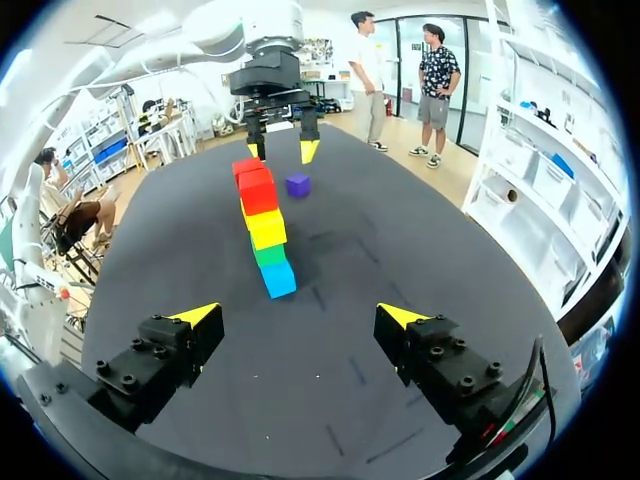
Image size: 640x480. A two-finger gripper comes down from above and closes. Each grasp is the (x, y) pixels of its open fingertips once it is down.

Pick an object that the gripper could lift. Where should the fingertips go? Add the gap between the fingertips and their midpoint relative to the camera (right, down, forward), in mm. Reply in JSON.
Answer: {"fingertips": [[281, 191], [316, 186]], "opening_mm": 61, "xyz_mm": [-15, -78, 364]}

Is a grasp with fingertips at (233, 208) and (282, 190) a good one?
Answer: Yes

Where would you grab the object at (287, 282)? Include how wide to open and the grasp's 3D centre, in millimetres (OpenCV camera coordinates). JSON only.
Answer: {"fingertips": [[234, 213], [287, 198]], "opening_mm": 53, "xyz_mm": [-44, -27, 197]}

